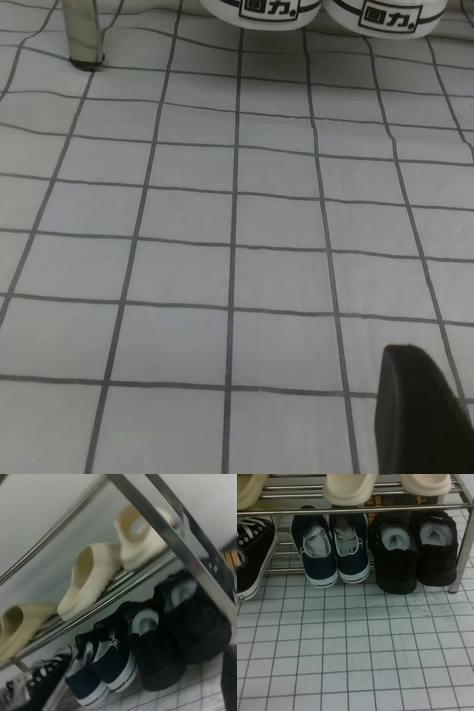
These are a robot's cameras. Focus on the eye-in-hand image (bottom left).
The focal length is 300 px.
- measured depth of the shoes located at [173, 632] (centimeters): 51.4
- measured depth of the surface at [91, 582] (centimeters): 54.0
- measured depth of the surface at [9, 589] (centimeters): 89.5
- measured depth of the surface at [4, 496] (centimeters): 74.2
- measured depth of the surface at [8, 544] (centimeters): 80.6
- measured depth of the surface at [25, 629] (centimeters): 64.7
